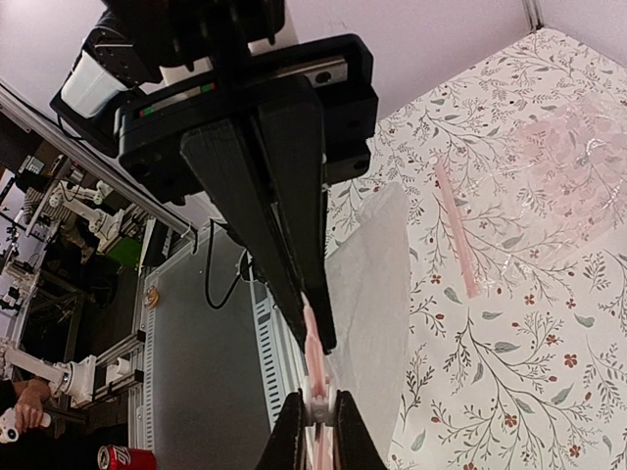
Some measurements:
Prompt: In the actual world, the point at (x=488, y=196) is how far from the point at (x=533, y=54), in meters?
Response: 0.377 m

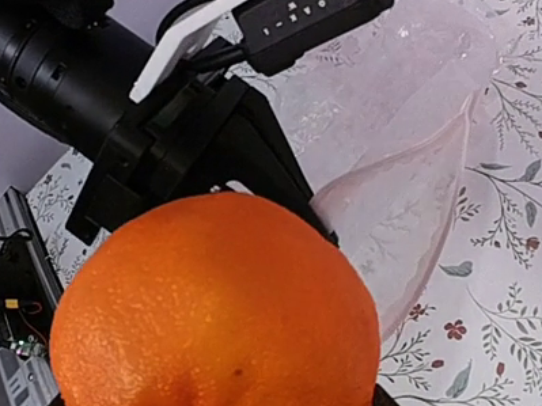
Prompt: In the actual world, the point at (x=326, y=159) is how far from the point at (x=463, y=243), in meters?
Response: 0.162 m

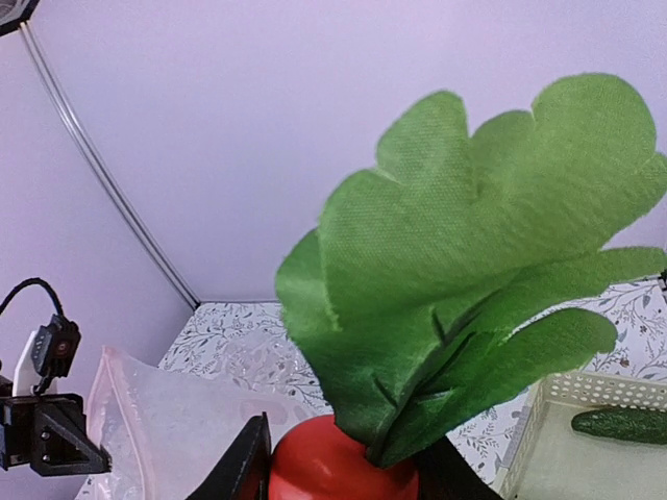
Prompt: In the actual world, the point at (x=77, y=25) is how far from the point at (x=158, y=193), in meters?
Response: 0.450 m

